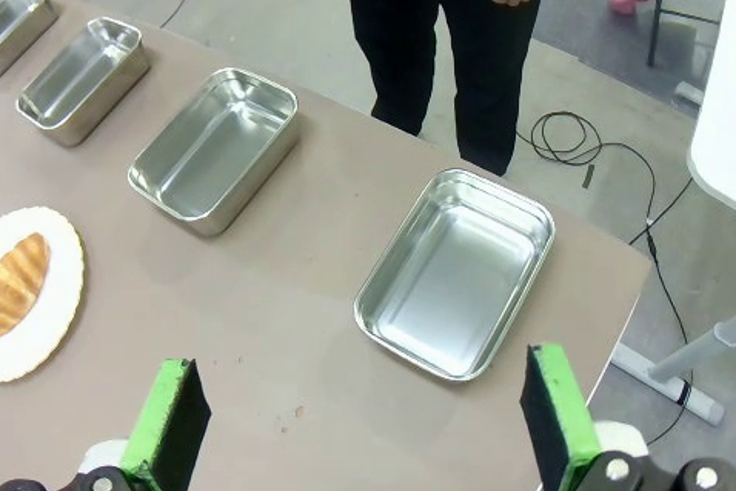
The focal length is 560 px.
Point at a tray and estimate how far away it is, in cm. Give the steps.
Position in the image: (228, 139)
Endpoints: (167, 211), (271, 82)
Apparent size = √((271 − 167)² + (211 − 82)²) = 166 px
Real size ≈ 18.9 cm
Distance = focal length × real size / apparent size = 560 × 18.9 / 166 = 63.8 cm
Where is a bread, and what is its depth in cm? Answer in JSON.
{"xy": [13, 282], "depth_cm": 55.4}
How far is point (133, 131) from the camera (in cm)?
66.9
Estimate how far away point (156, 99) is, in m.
0.687
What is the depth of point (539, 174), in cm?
156.5
